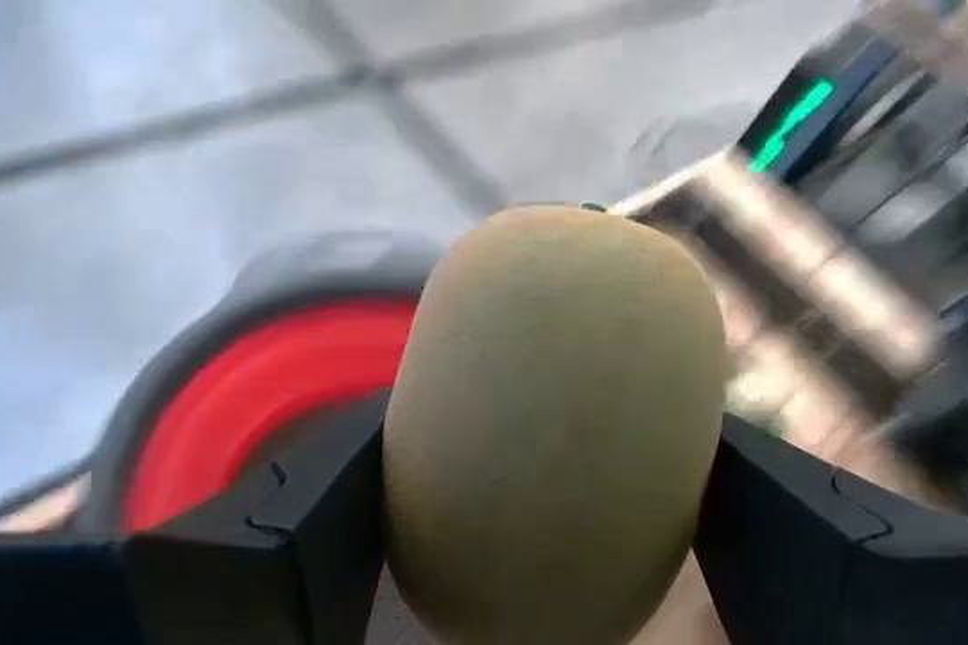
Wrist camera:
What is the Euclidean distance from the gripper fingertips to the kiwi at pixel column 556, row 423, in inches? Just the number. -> 1.3
